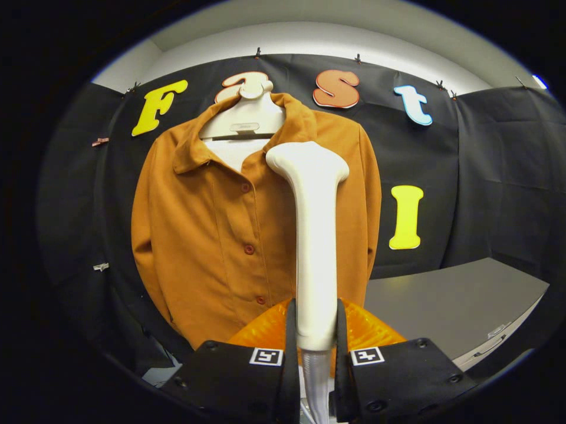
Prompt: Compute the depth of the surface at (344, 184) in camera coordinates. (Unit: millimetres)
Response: 274 mm

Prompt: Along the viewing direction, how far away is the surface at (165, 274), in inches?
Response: 11 in

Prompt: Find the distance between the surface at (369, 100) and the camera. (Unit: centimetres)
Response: 64 cm

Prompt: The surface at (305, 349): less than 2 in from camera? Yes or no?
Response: No

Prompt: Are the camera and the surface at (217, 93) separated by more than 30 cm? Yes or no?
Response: Yes

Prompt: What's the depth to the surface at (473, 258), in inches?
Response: 23 in

